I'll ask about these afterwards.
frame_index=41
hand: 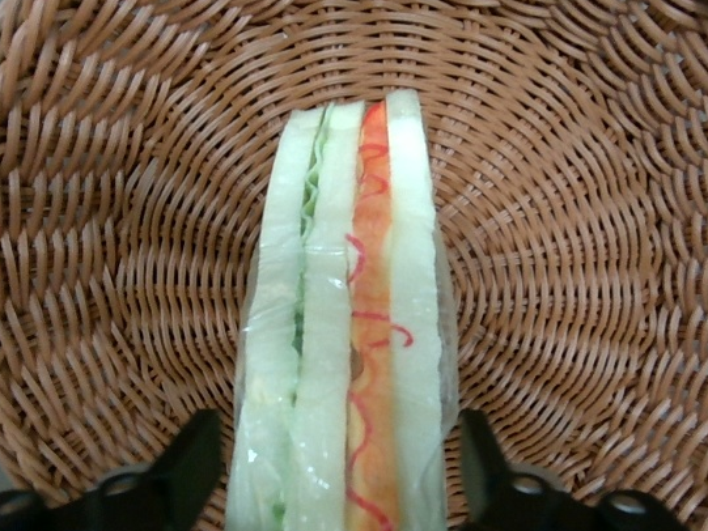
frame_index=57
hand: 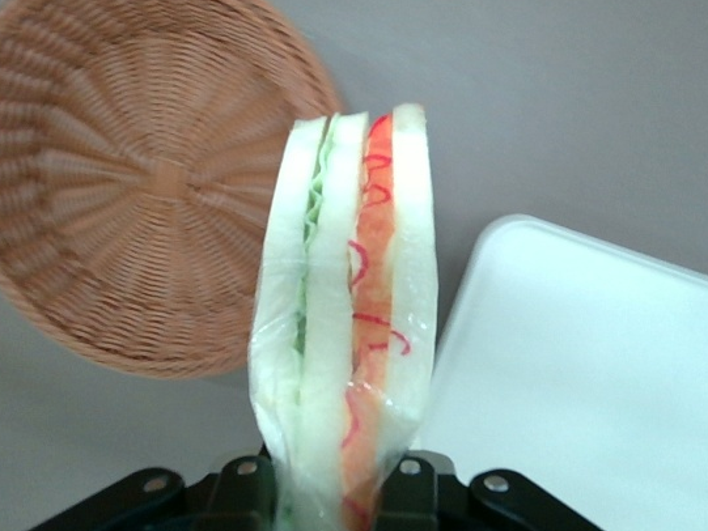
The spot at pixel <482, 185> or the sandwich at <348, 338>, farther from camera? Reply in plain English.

That would be the spot at pixel <482, 185>.

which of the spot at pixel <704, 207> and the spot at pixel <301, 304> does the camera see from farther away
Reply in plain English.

The spot at pixel <704, 207> is farther.

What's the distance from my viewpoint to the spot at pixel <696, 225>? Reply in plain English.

Looks like 38.2 centimeters.

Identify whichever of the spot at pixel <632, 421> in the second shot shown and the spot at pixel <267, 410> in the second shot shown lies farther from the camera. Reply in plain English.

The spot at pixel <632, 421> in the second shot shown sits farther back.

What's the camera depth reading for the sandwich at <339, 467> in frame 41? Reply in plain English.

It's about 11.0 centimeters away.

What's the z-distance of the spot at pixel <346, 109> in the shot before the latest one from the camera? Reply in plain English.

Maybe 16.8 centimeters.

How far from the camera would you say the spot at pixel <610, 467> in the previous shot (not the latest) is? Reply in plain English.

19.9 centimeters.

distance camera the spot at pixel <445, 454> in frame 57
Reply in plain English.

44.0 centimeters from the camera.

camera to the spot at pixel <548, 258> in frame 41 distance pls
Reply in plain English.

About 19.6 centimeters from the camera.

